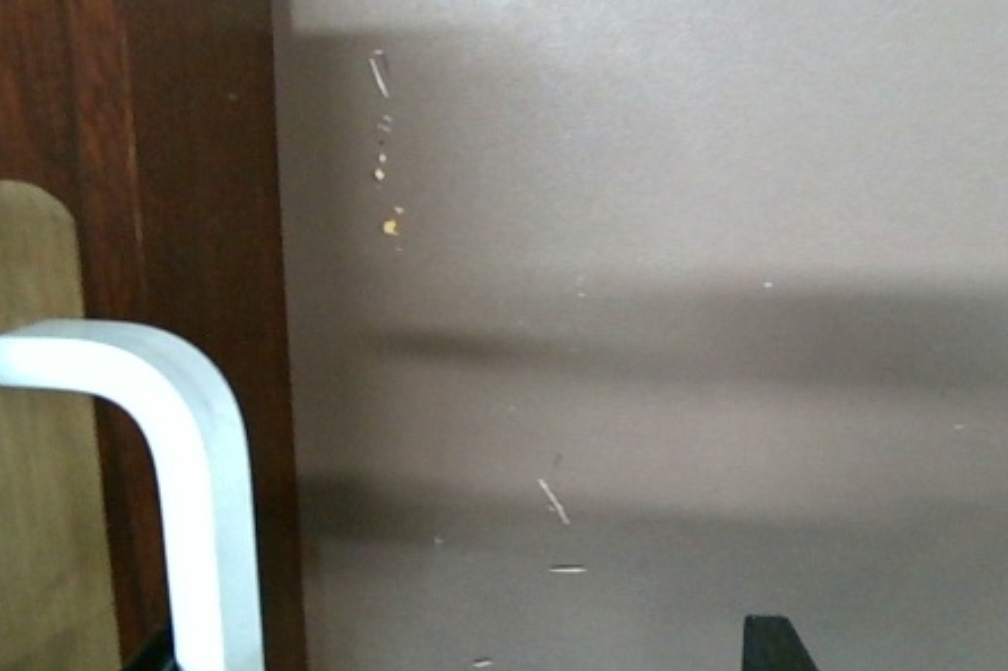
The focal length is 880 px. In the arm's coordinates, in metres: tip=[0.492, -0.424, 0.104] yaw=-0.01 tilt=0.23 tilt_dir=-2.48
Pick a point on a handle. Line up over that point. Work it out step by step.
Handle: pixel (186, 543)
Where the gripper would land: (576, 416)
Gap right in the image ~ -0.033 m
Gap up in the image ~ 0.038 m, ignoring height (the point only appears below the landing spot because of the viewpoint)
Image right, in the arm's axes = (cos(yaw), sin(yaw)) = (cos(-0.01), sin(-0.01)) = (1.000, -0.010)
Image up, in the arm's axes = (-sin(yaw), cos(yaw)) = (0.010, 1.000)
Move = gap right * image right + gap up * image up = -0.033 * (1.000, -0.010) + 0.038 * (0.010, 1.000) = (-0.033, 0.038) m
Target = tip + move = (0.492, -0.424) + (-0.033, 0.038) = (0.459, -0.386) m
Distance to move = sqrt((-0.033)**2 + 0.038**2) = 0.050 m
Lined up before the move (within 0.02 m)? 0.050 >= 0.02, so no
